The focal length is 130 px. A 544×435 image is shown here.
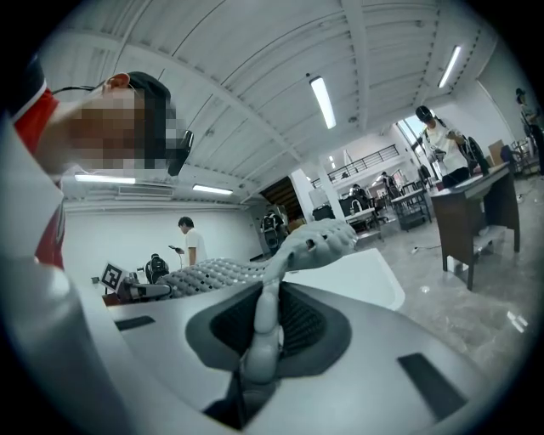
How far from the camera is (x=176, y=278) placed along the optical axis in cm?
31.1

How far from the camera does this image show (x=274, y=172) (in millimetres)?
4066

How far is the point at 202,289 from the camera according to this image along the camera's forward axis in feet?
1.00

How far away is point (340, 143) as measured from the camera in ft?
10.27
